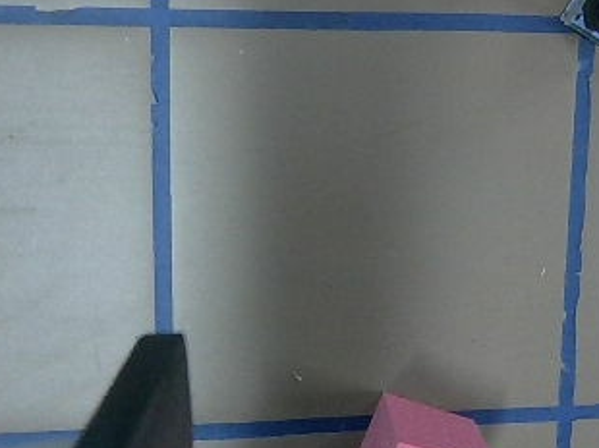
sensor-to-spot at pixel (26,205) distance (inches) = 20.0
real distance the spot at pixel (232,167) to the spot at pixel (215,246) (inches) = 1.8
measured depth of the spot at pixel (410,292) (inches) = 20.8
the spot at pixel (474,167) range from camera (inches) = 20.1
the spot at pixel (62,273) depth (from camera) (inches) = 20.4
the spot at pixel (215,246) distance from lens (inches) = 20.4
